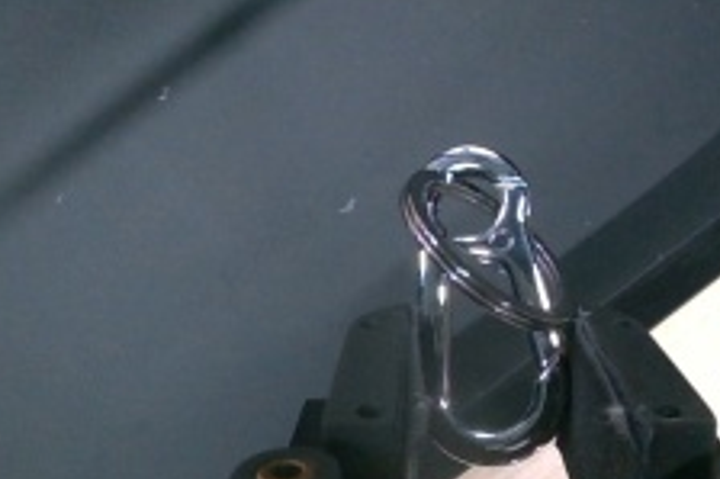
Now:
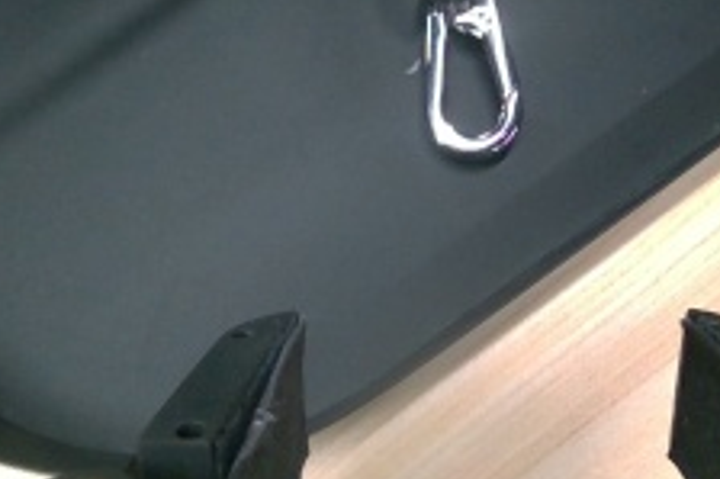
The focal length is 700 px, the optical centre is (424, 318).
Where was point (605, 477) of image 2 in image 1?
out of view
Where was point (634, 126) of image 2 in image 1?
[575, 266]
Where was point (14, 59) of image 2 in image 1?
out of view
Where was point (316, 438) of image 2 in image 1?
out of view
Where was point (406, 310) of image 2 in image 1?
hidden
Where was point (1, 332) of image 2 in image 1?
out of view
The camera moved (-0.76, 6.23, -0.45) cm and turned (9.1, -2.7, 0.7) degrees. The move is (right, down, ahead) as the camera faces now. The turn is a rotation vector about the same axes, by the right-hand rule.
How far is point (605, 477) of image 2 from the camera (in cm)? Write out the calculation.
Match in image 1: out of view, so can't triangulate
Estimated depth ≈ 17.0 cm
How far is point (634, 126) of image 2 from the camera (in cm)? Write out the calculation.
Match in image 1: (575, 266)
Lens distortion: small
Corrected for the turn = (575, 266) rotated by (-9.1, 2.7, -0.7) degrees = (610, 375)
Shift in y = 375 - 126 = 249 px
Pixels from centre = 375 - 318 = 57 px
Depth = (focal length · move down - pixels from centre · move ahead) / shift = (700 · 6.23 - 57 · (-0.45)) / 249 = (4361 - (-25.65)) / 249 = 4386.65 / 249 = 17.6 cm
